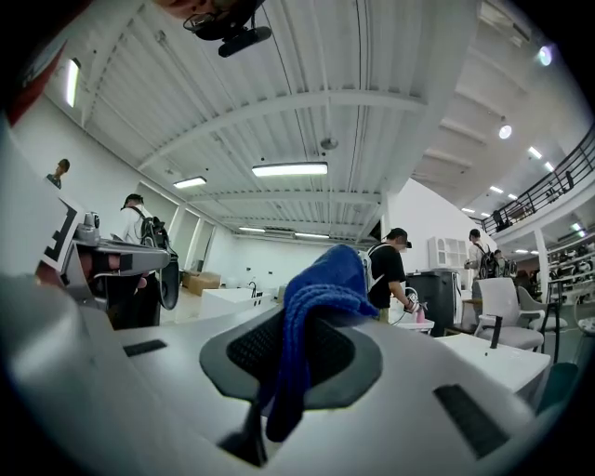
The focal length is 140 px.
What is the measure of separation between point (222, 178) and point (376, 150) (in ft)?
10.261

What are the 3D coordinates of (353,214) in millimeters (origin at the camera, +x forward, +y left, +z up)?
(3678, -1497, 564)

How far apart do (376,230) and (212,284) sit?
5266 millimetres

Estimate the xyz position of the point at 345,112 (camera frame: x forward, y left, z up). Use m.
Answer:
(1.295, -0.544, 1.440)

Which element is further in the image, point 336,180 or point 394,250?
point 336,180

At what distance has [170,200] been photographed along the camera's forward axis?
3.575 metres

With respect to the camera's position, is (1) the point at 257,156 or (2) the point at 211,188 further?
(2) the point at 211,188

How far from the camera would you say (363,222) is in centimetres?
399.5

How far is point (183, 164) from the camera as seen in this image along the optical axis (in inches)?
94.96

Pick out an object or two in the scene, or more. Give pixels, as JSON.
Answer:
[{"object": "blue cloth", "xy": [314, 287]}]

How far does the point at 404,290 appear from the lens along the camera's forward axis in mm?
1698

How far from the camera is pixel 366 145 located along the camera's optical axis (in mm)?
1681

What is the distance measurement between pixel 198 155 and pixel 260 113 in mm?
1783

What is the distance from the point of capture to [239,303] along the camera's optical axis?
6.469 feet

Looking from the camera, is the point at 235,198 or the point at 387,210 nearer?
the point at 387,210

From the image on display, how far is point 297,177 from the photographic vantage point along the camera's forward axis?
2637mm

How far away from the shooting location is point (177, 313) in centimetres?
187.2

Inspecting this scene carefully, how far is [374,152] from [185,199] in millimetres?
5306
